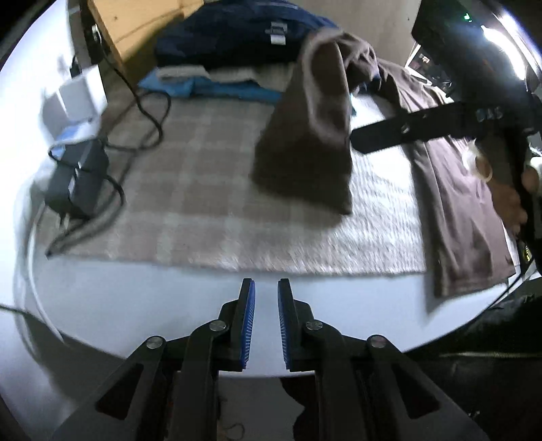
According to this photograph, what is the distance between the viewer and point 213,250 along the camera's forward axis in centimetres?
14.6

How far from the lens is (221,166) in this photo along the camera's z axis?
0.566 feet

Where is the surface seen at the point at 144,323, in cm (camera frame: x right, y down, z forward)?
(-8.9, 6.9, 11.8)

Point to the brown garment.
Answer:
(312,136)

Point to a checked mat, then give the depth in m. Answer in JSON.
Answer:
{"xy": [203, 190], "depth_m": 0.161}

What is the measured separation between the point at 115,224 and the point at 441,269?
1.054 feet

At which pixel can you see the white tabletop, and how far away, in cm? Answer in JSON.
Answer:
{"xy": [136, 305], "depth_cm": 12.1}

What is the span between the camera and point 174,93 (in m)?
0.181

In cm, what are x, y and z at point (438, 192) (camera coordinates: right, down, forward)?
(21.1, -4.4, 19.3)

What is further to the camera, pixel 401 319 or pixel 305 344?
pixel 401 319

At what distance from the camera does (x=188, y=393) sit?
42 mm

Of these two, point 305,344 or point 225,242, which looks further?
point 225,242

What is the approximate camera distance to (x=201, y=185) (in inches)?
6.40

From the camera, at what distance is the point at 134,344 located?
0.111 metres

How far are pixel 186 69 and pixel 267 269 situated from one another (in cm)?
21.6

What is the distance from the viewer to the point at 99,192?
0.142 m

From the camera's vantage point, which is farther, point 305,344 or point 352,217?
point 352,217

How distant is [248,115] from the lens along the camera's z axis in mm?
200

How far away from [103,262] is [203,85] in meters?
0.200

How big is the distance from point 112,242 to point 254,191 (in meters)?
0.126
